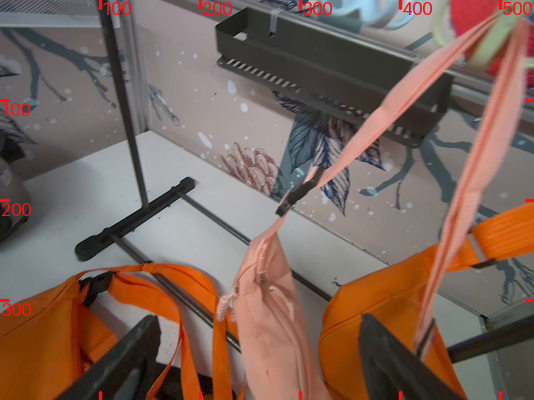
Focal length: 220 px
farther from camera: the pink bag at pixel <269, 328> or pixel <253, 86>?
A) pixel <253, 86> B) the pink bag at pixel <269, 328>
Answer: A
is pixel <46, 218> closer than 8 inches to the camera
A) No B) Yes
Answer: A
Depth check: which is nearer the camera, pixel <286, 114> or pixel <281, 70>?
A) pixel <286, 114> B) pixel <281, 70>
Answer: B
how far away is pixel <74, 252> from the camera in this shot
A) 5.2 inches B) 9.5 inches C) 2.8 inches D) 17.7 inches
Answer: D
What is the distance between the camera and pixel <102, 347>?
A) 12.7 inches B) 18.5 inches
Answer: A
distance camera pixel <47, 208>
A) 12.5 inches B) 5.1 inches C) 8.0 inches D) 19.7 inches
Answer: D
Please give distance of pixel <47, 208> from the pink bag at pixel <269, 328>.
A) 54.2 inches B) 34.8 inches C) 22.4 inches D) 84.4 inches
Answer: C
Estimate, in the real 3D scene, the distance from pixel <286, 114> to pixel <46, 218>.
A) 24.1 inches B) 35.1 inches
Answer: A
